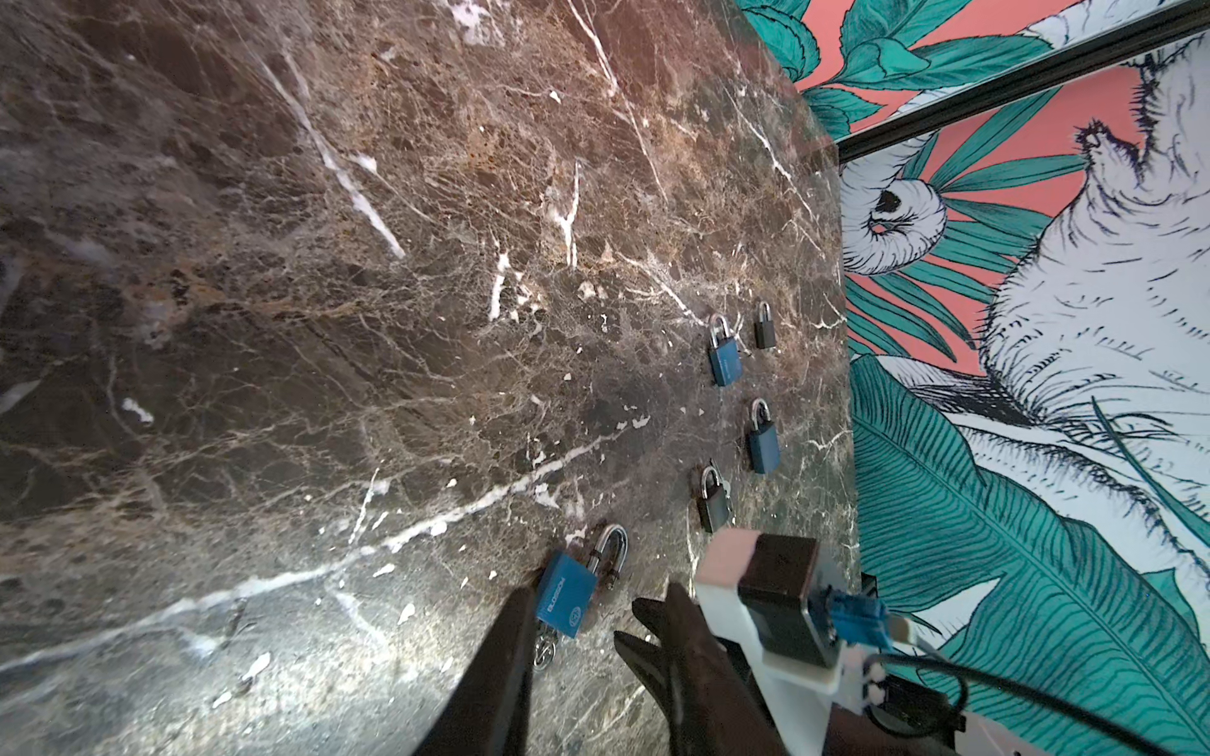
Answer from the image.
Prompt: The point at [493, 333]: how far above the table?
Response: Roughly 0.0 cm.

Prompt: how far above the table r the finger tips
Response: Roughly 13.7 cm.

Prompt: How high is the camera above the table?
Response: Roughly 20.8 cm.

